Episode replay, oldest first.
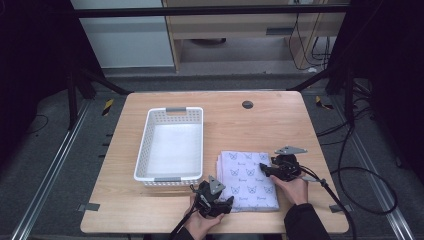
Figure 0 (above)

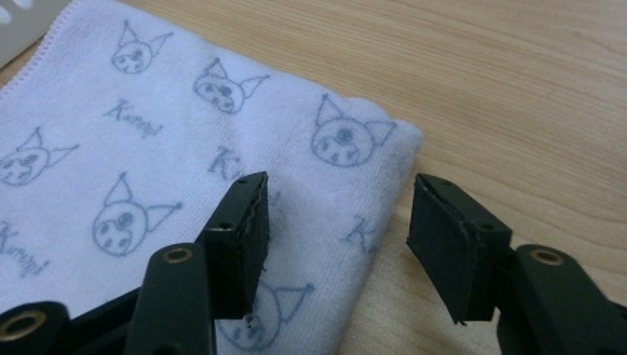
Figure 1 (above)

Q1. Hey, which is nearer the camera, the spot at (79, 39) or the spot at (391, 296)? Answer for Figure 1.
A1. The spot at (391, 296)

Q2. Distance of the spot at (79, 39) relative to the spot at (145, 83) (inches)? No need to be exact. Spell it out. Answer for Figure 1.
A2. Two inches

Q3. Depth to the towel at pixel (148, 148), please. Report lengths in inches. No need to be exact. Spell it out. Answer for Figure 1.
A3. Five inches

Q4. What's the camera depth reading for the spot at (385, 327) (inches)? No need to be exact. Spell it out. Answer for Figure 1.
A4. Four inches

